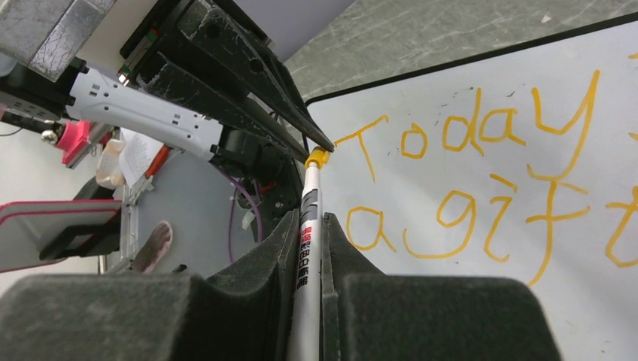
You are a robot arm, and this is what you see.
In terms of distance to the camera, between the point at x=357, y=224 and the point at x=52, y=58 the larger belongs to the point at x=357, y=224.
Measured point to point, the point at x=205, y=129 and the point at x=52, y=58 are 38.3 centimeters apart.
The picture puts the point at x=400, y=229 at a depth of 34.9 centimeters.
